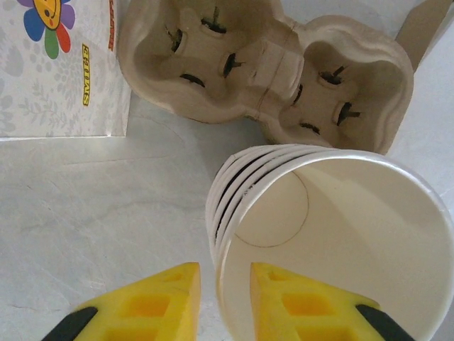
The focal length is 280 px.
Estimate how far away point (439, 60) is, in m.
0.252
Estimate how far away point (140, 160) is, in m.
0.277
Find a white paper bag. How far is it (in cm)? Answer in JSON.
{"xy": [64, 87], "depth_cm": 13.3}
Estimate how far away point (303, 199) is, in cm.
19.9
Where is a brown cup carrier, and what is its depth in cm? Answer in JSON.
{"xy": [328, 81], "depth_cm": 24.3}
